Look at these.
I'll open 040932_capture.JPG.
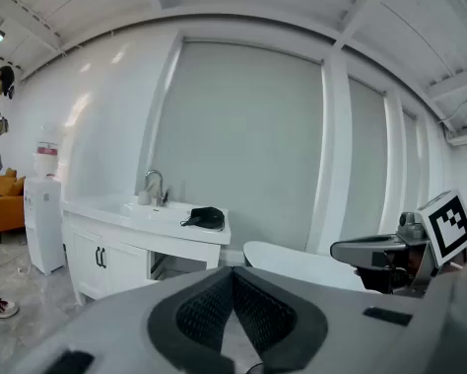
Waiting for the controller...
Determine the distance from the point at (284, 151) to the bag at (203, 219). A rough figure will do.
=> Roughly 94 centimetres in a straight line.
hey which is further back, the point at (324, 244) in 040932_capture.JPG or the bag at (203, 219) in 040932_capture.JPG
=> The point at (324, 244) in 040932_capture.JPG is further.
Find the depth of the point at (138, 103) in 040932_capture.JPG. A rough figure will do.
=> I'd estimate 109 centimetres.
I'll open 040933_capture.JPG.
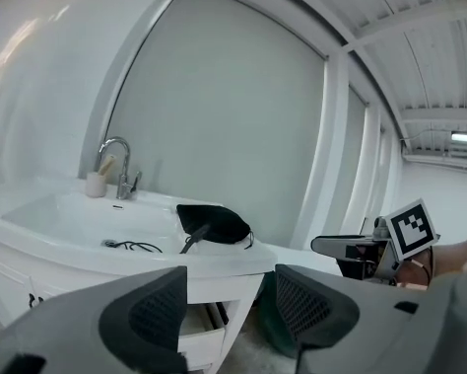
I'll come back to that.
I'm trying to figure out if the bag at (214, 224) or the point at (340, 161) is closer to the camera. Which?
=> The bag at (214, 224) is closer to the camera.
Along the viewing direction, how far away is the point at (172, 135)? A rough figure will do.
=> Approximately 81 centimetres.
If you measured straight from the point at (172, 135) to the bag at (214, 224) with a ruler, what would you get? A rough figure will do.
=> About 60 centimetres apart.
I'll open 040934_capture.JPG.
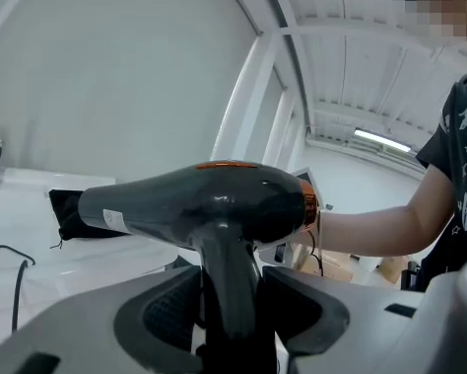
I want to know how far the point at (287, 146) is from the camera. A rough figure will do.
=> 284 centimetres or so.
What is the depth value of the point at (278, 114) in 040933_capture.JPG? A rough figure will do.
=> About 109 centimetres from the camera.
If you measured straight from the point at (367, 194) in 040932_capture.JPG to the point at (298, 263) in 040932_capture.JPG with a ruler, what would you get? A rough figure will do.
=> Roughly 117 centimetres.
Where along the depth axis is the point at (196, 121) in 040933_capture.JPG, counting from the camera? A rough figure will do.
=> It's about 86 centimetres away.
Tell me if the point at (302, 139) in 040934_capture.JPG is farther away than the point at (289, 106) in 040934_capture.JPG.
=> Yes.
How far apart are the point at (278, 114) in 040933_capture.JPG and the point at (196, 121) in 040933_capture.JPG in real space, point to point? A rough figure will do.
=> approx 64 centimetres
